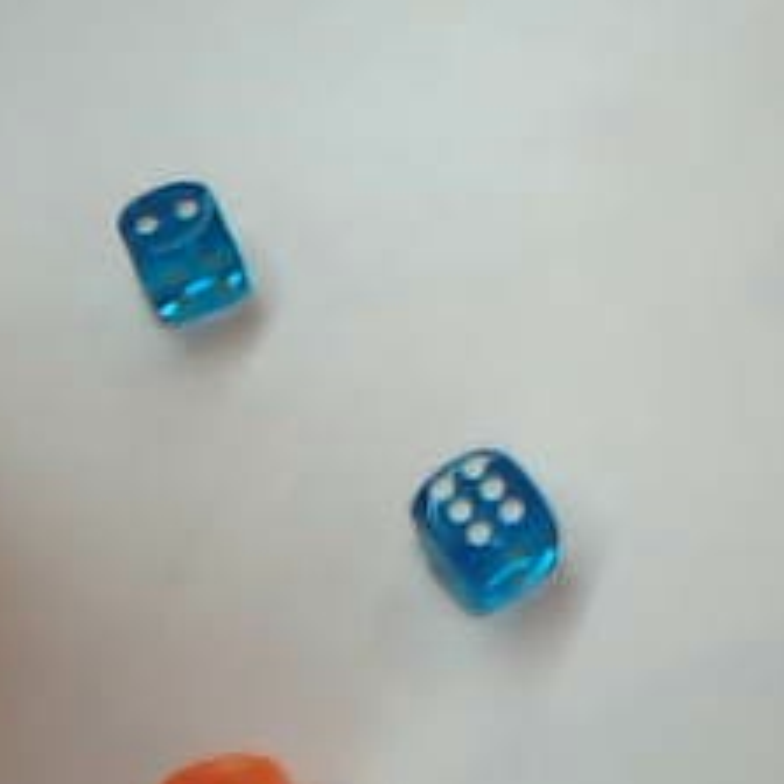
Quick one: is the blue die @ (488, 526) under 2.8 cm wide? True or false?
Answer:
True.
